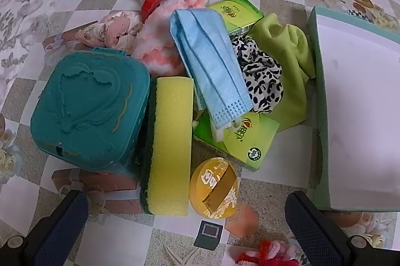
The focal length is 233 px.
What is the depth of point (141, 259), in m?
0.183
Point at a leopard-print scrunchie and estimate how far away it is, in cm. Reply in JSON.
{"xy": [262, 78], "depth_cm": 18.7}
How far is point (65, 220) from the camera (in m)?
0.081
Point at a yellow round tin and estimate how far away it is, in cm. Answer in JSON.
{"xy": [215, 188], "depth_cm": 17.1}
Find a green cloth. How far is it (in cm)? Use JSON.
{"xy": [292, 55], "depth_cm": 20.3}
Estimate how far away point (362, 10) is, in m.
0.257
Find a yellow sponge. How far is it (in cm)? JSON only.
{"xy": [171, 146], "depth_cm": 14.5}
